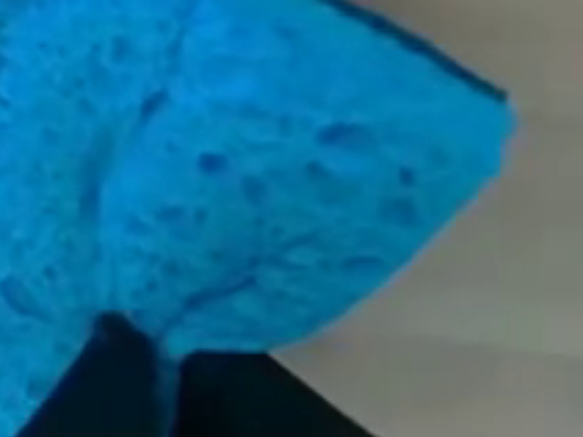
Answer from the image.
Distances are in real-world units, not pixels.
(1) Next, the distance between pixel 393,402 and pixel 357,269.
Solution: 0.017 m
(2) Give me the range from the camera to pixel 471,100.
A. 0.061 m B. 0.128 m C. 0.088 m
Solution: C
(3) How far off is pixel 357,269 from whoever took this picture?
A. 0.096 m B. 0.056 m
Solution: A
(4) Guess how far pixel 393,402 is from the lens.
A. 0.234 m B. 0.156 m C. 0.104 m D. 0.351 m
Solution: C
